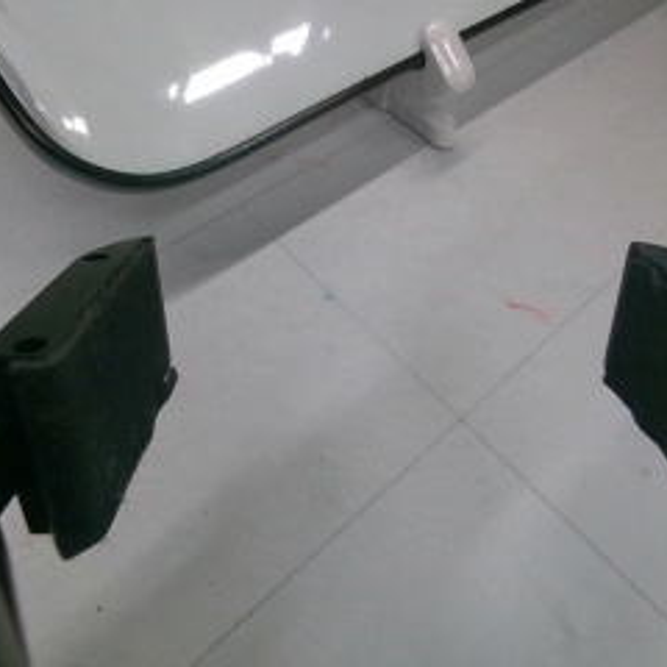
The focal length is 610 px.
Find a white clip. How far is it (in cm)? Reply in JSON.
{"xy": [412, 95], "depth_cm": 19.9}
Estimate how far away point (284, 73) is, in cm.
15.9
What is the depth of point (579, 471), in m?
0.150
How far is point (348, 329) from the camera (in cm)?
16.5
